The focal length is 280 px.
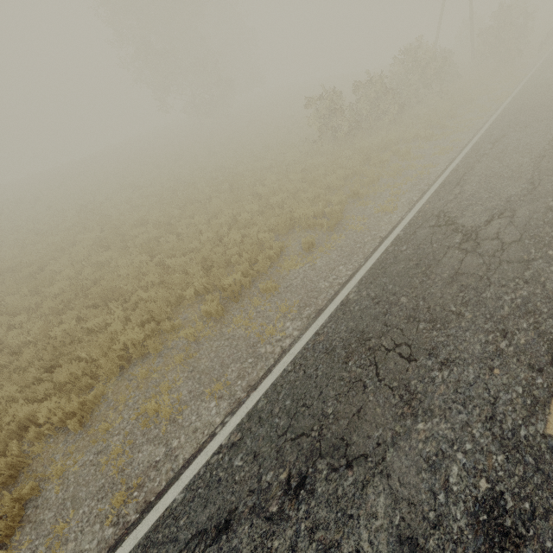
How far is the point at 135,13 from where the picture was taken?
87.9ft

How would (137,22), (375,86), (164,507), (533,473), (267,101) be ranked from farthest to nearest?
(267,101) → (137,22) → (375,86) → (164,507) → (533,473)

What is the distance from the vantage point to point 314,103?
587 inches

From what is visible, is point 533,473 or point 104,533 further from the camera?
point 104,533

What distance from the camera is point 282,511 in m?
3.48

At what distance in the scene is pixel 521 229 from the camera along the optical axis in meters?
6.37

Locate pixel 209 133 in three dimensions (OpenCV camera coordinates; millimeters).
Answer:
(-6948, -14837, 28688)

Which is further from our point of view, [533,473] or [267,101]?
[267,101]

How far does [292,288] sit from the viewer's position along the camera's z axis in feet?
23.3

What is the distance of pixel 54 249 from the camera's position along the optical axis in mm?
12789

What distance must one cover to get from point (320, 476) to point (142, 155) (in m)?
31.6

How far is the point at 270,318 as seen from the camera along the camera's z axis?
6.46 m

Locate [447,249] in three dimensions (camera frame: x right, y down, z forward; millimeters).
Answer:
(4017, -641, 6508)

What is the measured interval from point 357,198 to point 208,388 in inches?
321

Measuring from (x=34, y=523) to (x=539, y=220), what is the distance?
1132 cm

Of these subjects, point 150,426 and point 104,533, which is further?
point 150,426

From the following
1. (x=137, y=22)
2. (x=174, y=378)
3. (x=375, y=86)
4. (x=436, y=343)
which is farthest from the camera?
(x=137, y=22)

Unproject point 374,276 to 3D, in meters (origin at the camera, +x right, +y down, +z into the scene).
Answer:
(2.29, 0.01, 6.45)

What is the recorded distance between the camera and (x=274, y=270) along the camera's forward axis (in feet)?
25.8

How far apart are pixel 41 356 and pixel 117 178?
63.4 feet

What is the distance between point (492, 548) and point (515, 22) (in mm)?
32485
